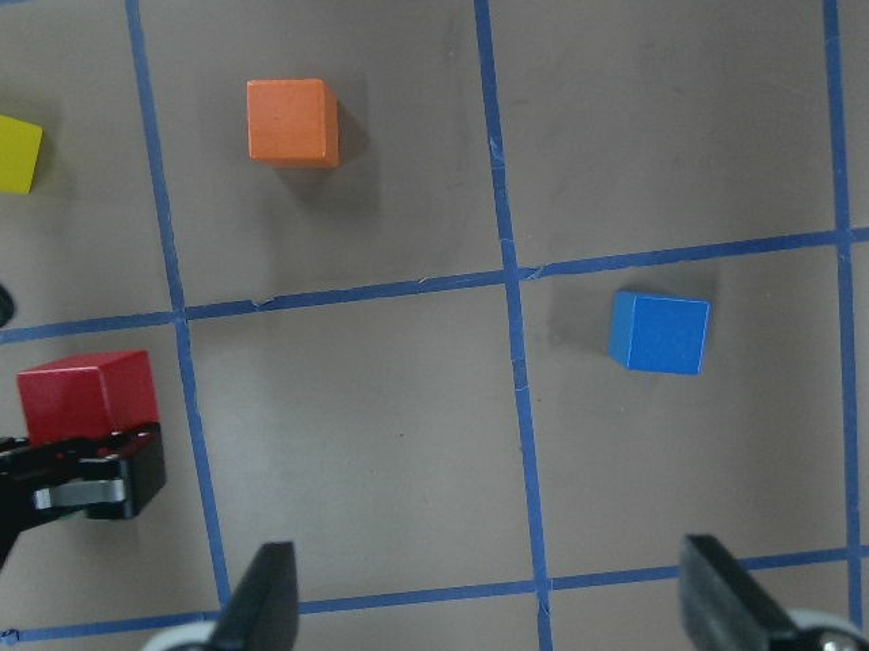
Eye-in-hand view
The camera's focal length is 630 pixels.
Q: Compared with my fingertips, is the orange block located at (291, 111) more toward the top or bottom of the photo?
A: Top.
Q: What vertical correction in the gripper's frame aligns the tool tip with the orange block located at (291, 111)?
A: 16.5 cm up.
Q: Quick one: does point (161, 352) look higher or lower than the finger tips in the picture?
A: Higher.
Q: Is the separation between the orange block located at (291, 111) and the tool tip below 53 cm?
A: Yes.
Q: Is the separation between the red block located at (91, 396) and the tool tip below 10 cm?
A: No.
